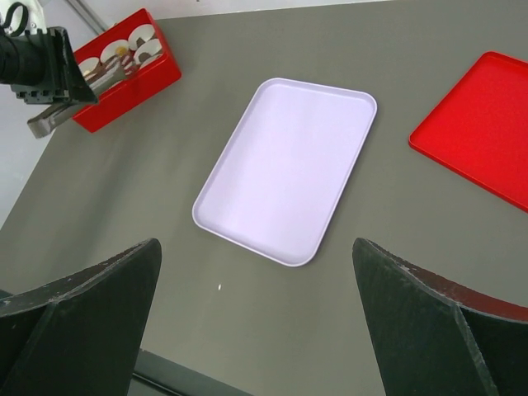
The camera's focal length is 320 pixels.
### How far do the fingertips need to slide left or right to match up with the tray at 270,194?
right by 1.4 centimeters

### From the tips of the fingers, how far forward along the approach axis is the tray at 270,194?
26.0 centimeters

